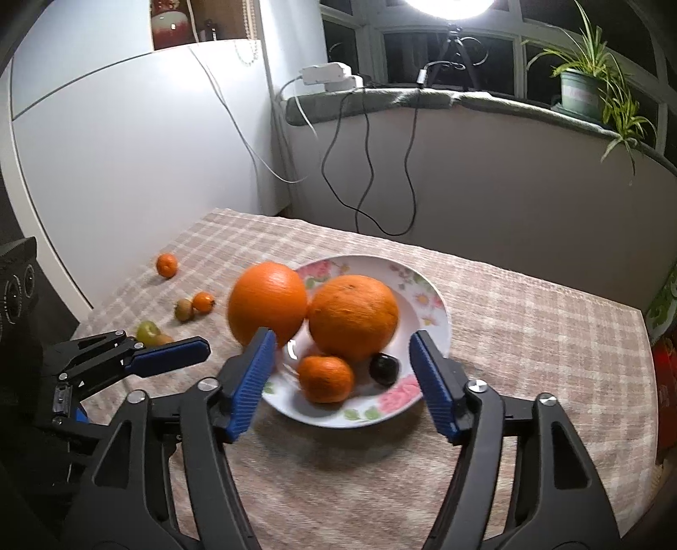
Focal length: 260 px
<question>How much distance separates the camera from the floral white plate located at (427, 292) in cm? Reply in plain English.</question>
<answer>Roughly 22.9 centimetres.</answer>
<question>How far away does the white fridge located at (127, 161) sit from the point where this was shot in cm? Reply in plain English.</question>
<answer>Somewhere near 33.0 centimetres.</answer>
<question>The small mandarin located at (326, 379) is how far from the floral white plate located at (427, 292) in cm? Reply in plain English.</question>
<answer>12.4 centimetres</answer>
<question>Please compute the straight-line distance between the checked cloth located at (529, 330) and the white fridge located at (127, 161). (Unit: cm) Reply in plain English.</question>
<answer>I'd say 64.9 centimetres.</answer>
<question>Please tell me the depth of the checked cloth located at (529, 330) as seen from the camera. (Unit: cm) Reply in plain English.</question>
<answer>Somewhere near 20.7 centimetres.</answer>
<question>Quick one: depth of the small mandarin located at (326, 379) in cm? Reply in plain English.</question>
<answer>Roughly 15.8 centimetres.</answer>
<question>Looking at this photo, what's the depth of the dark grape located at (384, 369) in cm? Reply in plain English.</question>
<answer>Maybe 17.7 centimetres.</answer>
